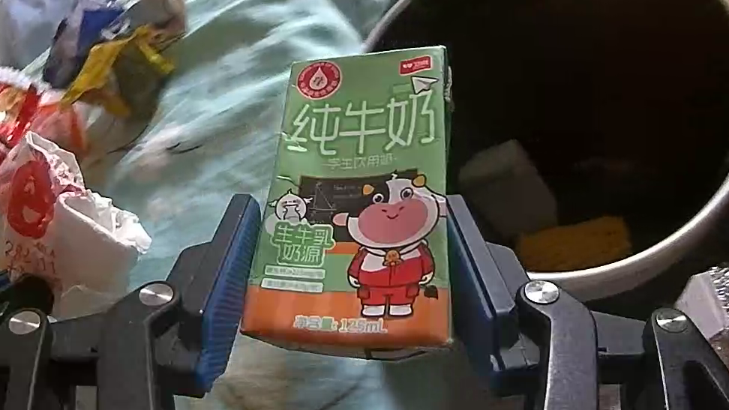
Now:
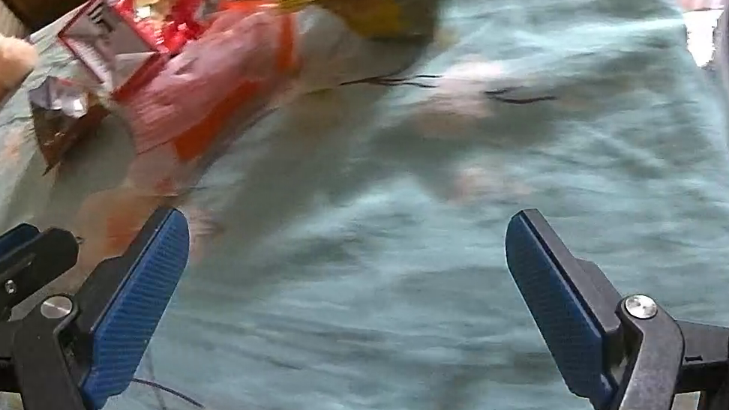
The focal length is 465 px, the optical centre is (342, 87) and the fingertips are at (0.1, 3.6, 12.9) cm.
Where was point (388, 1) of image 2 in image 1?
[115, 96]
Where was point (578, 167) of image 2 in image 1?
[208, 190]
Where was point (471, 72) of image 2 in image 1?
[164, 136]
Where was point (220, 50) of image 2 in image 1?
[31, 143]
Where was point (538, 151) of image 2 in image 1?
[190, 183]
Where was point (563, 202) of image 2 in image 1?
[197, 214]
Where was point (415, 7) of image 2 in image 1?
[138, 95]
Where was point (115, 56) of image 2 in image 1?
out of view
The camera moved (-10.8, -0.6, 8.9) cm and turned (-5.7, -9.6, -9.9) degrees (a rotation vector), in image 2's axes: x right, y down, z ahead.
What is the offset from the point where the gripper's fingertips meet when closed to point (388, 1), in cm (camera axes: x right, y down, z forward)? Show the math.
Match in image 1: (115, 96)
Lens distortion: too large to triangulate
Estimated depth: about 18.2 cm
Right of the camera = (x - centre x) * depth / focal length = (388 - 342) * 18.2 / 465 = 1.8 cm
Down from the camera = (y - centre y) * depth / focal length = (1 - 87) * 18.2 / 465 = -3.4 cm
From the fingertips = (right, down, depth) - fingertips = (1.8, -3.4, 18.2) - (0.1, 3.6, 12.9) = (1.7, -7.0, 5.3) cm
Between the fingers? no
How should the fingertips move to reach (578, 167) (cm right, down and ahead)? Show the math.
Match in image 1: (208, 190)
Lens distortion: too large to triangulate
Estimated depth: about 13.2 cm
Right of the camera: about 7.5 cm
Down from the camera: about 2.5 cm
From the fingertips = (right, down, depth) - fingertips = (7.5, 2.5, 13.2) - (0.1, 3.6, 12.9) = (7.4, -1.1, 0.3) cm
Between the fingers? no
